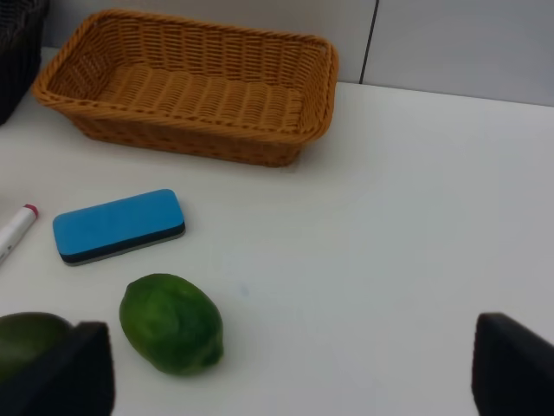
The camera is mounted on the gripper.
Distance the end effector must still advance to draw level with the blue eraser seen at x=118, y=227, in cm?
32.1

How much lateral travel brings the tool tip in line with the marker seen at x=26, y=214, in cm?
left: 22.9

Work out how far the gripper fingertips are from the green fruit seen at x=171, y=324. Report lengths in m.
0.251

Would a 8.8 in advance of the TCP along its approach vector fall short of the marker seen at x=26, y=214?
Yes.

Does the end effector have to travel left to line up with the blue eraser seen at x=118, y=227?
Yes.

